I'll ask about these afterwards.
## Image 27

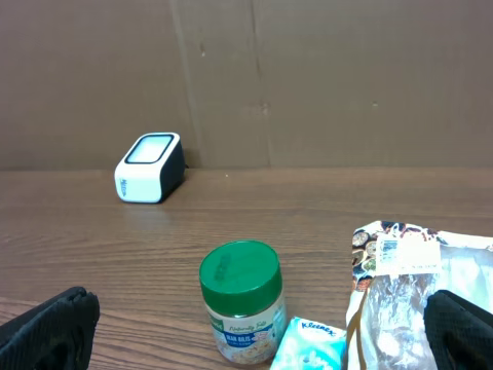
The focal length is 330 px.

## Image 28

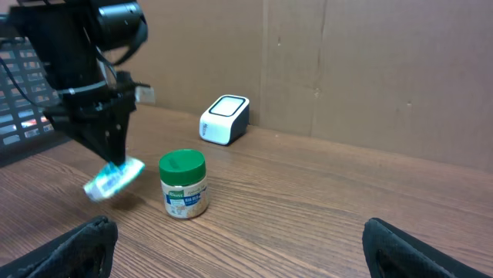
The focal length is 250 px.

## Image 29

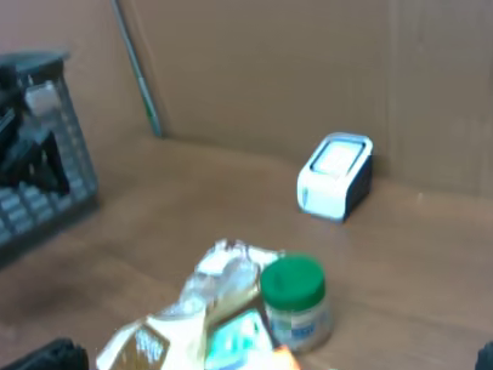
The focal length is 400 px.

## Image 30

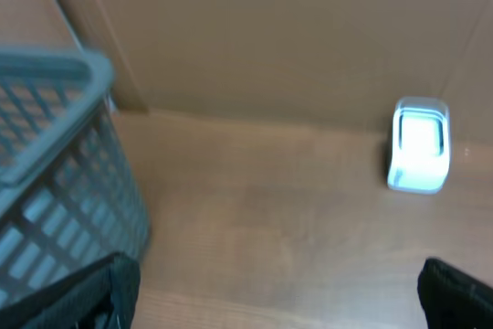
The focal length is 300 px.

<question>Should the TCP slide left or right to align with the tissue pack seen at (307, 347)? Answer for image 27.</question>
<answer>Hmm, right.</answer>
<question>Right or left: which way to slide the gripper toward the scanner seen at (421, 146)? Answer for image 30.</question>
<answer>Right, no doubt.</answer>
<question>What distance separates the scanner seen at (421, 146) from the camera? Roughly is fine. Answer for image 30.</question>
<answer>The scanner seen at (421, 146) sits about 470 millimeters away.</answer>
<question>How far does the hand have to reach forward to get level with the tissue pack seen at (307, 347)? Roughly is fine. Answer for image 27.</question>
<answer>111 millimeters.</answer>
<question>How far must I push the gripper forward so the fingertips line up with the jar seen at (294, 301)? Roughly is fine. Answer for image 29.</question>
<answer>238 millimeters from the fingertips.</answer>
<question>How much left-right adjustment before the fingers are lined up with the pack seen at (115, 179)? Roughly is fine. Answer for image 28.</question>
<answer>186 millimeters left, roughly.</answer>
